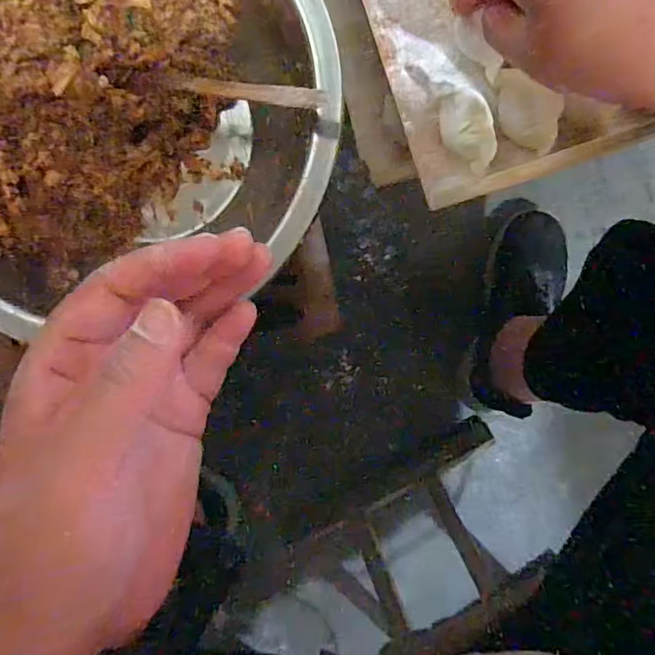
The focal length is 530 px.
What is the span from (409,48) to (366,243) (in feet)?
1.347

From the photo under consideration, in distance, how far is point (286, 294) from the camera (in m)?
0.693

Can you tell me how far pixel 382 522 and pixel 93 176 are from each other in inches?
23.56

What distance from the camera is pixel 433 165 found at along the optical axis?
321 mm

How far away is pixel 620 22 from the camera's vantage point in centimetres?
20.2

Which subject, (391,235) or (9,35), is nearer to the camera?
(9,35)

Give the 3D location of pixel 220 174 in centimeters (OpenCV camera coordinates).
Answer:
(-7.3, -10.5, 34.9)

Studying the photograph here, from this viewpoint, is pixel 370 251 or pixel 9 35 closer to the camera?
pixel 9 35

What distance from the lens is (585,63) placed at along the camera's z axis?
0.219 m

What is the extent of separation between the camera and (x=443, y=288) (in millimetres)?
741

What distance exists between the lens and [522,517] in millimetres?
762

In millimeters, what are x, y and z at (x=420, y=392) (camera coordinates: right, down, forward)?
(131, 88, 755)

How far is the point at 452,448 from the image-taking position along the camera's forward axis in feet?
2.492

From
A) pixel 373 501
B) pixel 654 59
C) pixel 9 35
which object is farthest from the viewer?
pixel 373 501

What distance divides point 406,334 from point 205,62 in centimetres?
49.3

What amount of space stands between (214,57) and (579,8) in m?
0.226

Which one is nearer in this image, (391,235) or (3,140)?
(3,140)

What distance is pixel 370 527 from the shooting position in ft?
2.432

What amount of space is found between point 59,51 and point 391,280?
51.9 cm

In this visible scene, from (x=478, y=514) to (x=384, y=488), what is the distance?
0.447ft

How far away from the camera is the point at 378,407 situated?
0.750 metres

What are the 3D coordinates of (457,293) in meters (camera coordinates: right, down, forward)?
(0.183, -0.050, 0.740)

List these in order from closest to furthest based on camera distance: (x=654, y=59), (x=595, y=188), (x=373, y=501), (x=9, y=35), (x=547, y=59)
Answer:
(x=654, y=59) < (x=547, y=59) < (x=9, y=35) < (x=595, y=188) < (x=373, y=501)
